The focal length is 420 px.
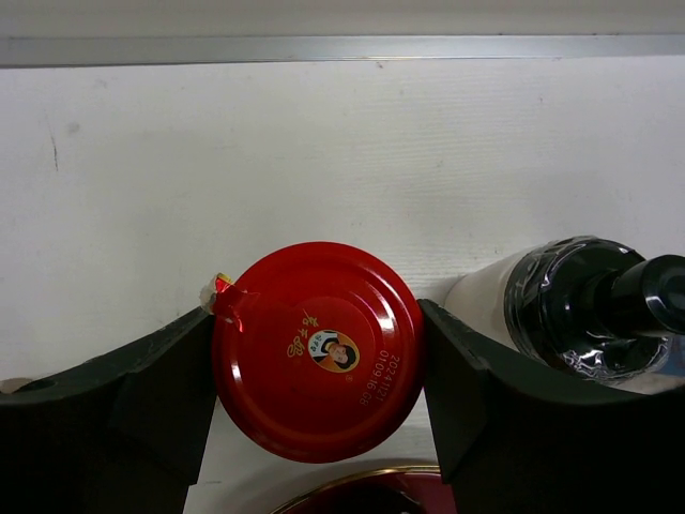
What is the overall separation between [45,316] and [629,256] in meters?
0.31

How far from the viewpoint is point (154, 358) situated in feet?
0.29

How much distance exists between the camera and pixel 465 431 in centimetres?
6.4

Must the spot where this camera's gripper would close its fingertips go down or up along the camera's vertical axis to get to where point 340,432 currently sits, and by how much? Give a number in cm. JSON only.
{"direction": "down", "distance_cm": 3.2}

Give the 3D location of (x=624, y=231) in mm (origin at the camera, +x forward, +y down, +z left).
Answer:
(281, -21, -198)

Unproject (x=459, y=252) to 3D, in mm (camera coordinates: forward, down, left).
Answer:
(273, -7, -82)

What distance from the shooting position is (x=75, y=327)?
0.833ft

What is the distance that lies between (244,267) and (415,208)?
118 millimetres

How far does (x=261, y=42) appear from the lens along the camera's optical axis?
304 mm

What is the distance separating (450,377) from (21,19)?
379 millimetres

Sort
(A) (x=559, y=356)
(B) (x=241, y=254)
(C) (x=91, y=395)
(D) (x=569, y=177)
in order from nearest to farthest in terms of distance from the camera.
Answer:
(C) (x=91, y=395), (A) (x=559, y=356), (B) (x=241, y=254), (D) (x=569, y=177)

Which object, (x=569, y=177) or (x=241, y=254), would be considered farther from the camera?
(x=569, y=177)

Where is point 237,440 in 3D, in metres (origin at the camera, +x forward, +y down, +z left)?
(0.244, 0.104, 0.057)

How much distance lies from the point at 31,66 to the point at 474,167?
317 mm

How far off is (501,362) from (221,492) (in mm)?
77

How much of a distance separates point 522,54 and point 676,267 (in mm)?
244

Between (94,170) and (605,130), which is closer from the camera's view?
(94,170)

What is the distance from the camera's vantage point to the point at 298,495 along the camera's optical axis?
0.794ft

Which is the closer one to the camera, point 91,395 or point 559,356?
point 91,395

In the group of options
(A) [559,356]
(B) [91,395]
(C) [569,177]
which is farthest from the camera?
(C) [569,177]

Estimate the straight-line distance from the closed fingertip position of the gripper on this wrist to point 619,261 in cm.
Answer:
11.3

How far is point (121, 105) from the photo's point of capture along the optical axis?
0.925ft

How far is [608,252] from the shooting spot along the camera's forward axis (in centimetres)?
15.8

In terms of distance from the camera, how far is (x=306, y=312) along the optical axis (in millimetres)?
122

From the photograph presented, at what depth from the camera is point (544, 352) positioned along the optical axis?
0.518 ft

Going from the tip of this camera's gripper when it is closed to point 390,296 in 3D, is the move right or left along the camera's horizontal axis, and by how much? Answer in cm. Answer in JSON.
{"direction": "right", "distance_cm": 2.1}

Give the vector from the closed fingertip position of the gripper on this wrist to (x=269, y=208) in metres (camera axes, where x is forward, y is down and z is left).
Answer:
(0.124, -0.052, 0.038)
